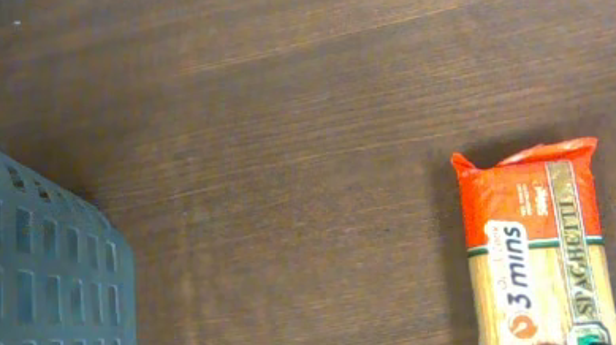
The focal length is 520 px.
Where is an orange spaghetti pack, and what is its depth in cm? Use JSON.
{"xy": [532, 222], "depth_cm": 32.4}
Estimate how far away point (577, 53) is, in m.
0.383
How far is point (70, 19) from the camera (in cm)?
49.0
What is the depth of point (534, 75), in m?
0.386
